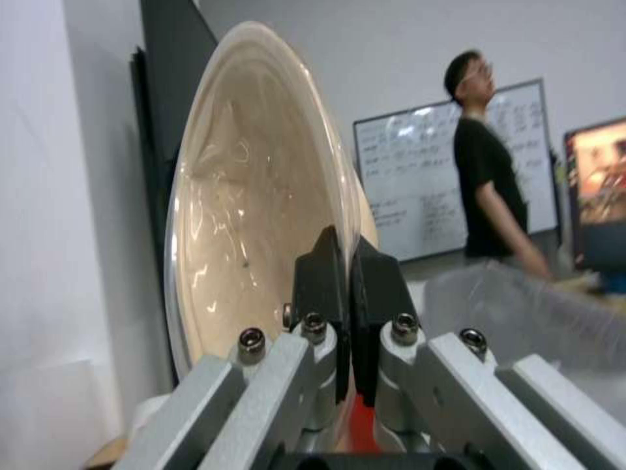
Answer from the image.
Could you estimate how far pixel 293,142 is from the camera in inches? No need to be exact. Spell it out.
seven inches
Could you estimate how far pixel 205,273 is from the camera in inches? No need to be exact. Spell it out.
eight inches
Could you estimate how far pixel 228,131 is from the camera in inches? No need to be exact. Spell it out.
eight inches
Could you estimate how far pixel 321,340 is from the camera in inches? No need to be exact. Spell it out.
four inches
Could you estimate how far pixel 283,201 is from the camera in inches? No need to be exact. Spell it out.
seven inches
